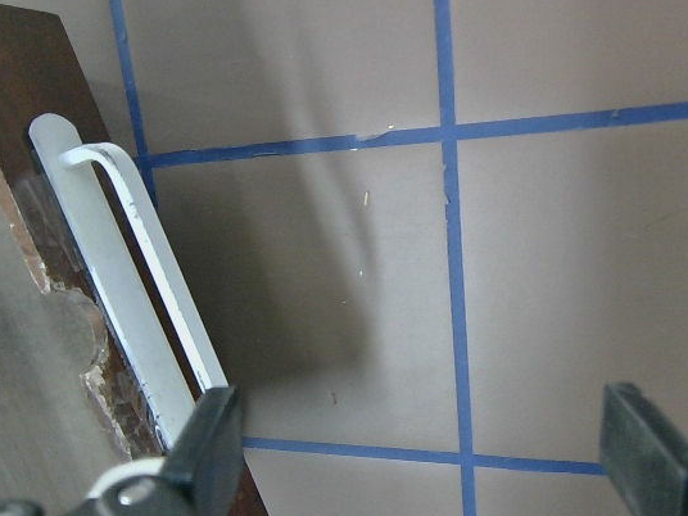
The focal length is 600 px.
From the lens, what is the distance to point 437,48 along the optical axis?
368 millimetres

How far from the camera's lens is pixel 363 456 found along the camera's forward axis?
1.531 feet

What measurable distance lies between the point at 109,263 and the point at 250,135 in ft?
0.532

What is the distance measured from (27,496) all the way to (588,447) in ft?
1.263

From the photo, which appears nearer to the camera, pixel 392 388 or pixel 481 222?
pixel 481 222

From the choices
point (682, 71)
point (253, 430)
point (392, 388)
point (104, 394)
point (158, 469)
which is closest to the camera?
point (158, 469)

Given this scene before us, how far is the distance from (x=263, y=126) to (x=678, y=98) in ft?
0.861

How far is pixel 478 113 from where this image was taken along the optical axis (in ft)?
1.212

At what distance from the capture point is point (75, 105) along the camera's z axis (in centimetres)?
32.4

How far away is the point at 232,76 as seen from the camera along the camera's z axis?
42.2cm

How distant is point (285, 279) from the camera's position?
45.0 cm

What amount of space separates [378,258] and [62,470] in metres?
0.249

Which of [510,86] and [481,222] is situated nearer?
[510,86]

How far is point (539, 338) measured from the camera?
0.394 metres

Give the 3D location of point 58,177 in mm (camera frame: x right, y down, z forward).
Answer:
(-136, -38, 293)

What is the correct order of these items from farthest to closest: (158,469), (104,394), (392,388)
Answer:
(392,388) > (104,394) > (158,469)

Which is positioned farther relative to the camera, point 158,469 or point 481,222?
point 481,222

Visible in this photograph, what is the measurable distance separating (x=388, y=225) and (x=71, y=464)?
0.844 feet

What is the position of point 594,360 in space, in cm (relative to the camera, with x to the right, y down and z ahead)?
(16.4, 6.7, 38.4)

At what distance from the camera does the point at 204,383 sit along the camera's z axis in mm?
300

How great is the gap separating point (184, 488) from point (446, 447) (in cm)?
36.0

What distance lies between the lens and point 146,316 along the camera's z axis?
31.3 centimetres

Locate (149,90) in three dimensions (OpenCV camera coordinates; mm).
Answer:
(-143, -123, 449)
